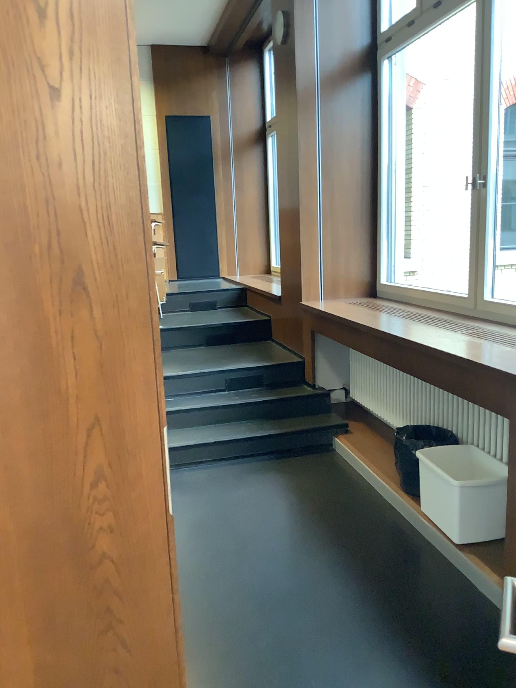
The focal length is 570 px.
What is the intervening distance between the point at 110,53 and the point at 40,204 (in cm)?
32

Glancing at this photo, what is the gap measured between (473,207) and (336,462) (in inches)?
70.7

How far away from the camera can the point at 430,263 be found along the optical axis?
4781 mm

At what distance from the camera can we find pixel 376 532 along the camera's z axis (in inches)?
113

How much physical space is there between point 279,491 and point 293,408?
3.03ft

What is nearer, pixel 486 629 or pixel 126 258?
pixel 126 258

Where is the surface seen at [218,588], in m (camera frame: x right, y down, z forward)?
(-0.17, 1.08, 2.44)

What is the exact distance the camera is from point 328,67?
4.23 m

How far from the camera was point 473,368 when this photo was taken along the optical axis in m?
2.33

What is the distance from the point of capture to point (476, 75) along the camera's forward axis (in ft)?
10.1

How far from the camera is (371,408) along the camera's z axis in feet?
14.1

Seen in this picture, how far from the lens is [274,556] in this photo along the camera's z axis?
8.82 feet

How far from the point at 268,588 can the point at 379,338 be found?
1.44 m

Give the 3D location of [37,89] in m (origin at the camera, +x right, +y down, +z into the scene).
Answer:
(-0.42, -0.48, 1.10)

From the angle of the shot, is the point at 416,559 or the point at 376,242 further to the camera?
the point at 376,242

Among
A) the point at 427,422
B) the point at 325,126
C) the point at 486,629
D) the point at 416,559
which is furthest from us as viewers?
the point at 325,126

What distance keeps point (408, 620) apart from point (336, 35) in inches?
152

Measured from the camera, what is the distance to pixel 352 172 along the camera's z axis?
440cm

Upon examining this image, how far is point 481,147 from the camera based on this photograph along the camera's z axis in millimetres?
3121

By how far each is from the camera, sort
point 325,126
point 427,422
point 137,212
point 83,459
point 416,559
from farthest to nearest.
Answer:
point 325,126
point 427,422
point 416,559
point 83,459
point 137,212

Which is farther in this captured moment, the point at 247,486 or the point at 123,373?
the point at 247,486

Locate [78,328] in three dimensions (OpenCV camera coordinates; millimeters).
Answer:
(-373, -18, 1191)

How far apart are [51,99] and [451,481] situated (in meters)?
2.24
